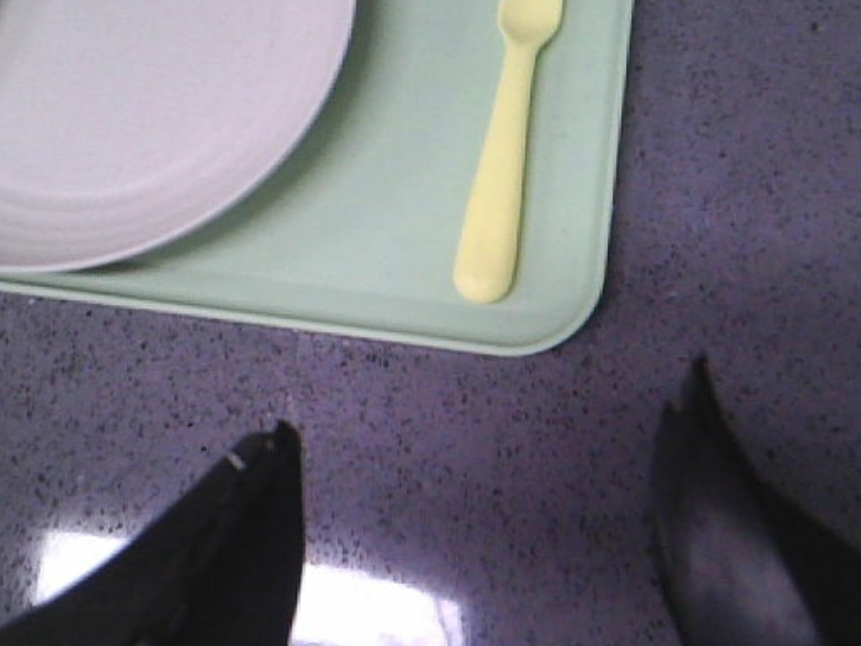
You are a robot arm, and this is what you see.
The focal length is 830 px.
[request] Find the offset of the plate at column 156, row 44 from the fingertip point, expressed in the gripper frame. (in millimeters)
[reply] 125 millimetres to the left; 34 millimetres up; 250 millimetres forward
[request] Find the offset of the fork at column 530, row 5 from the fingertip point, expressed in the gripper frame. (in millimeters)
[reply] 27 millimetres to the right; 49 millimetres up; 251 millimetres forward
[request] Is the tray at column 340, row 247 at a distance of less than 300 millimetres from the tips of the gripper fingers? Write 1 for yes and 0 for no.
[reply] 1
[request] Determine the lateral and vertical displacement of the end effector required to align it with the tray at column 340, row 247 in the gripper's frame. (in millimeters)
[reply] 48 millimetres to the left; 36 millimetres down
